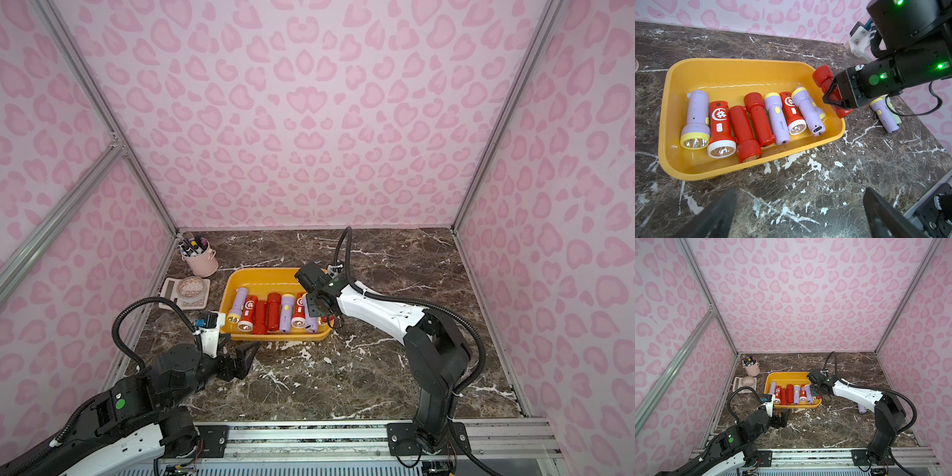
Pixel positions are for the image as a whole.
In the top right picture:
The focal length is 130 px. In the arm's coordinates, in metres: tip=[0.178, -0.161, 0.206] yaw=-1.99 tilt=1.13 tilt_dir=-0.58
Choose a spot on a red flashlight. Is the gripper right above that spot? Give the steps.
Red flashlight: pixel (822, 77)
Where the gripper would land: (764, 211)
Error right in the picture ≈ 0.080 m
Error up in the picture ≈ 0.239 m
Picture right, in the arm's axes = (cos(yaw), sin(yaw)) = (cos(-1.99), sin(-1.99)) = (-0.407, -0.913)
Picture up, in the arm's axes = (-sin(yaw), cos(yaw)) = (0.913, -0.407)
Move = error right × picture right + error up × picture up = 0.080 × (-0.407, -0.913) + 0.239 × (0.913, -0.407) = (0.186, -0.170) m
Target = tip + move = (0.178, -0.161) + (0.186, -0.170) = (0.364, -0.331) m
Length of the move = √(0.186² + (-0.170)²) = 0.252 m
Lined up (within 0.02 m)? 0.252 ≥ 0.02, so no
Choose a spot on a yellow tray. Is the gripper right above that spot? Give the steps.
Yellow tray: pixel (736, 61)
Where the gripper would land: (764, 211)
Error right in the picture ≈ -0.119 m
Error up in the picture ≈ 0.281 m
Picture right, in the arm's axes = (cos(yaw), sin(yaw)) = (cos(-1.99), sin(-1.99)) = (-0.407, -0.913)
Picture up, in the arm's axes = (-sin(yaw), cos(yaw)) = (0.913, -0.407)
Move = error right × picture right + error up × picture up = -0.119 × (-0.407, -0.913) + 0.281 × (0.913, -0.407) = (0.305, -0.006) m
Target = tip + move = (0.178, -0.161) + (0.305, -0.006) = (0.483, -0.167) m
Length of the move = √(0.305² + (-0.006)²) = 0.305 m
Lined up (within 0.02 m)? 0.305 ≥ 0.02, so no
